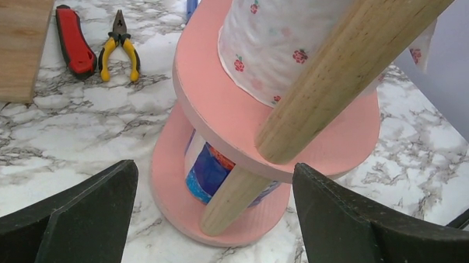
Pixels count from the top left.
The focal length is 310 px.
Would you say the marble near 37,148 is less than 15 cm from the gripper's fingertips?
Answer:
Nope
